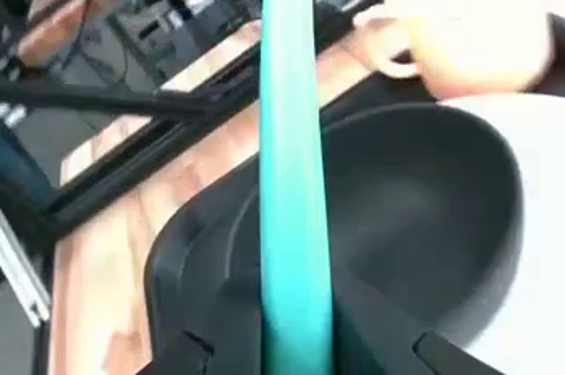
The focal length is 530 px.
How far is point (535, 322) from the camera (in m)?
0.249
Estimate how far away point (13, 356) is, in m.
2.064
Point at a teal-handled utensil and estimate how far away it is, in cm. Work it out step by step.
Pixel: (290, 191)
Edges: (259, 207), (325, 206)
Size in the image = √((325 - 259)² + (207 - 206)²) = 66 px
Real size ≈ 1.2 cm
Distance from the camera = focal length × real size / size in the image = 530 × 1.2 / 66 = 9.6 cm
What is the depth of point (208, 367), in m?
0.065
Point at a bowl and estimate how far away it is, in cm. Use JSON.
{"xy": [416, 207], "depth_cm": 29.3}
